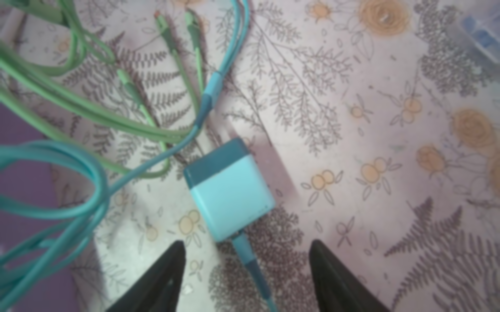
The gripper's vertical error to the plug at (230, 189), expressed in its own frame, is 1 inch up.
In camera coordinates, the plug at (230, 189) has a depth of 4 inches.
